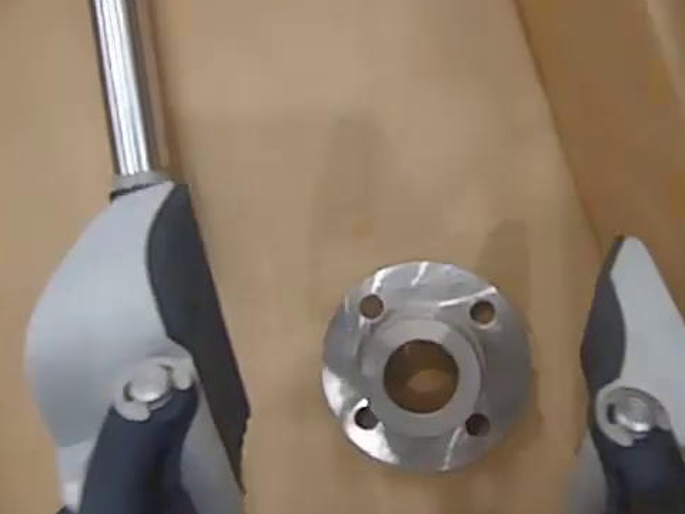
Along the camera's viewing axis, the shiny metal rod is 180 mm out.
The round metal flange lies at roughly 184 mm from the camera.
The width of the round metal flange is 54 mm.
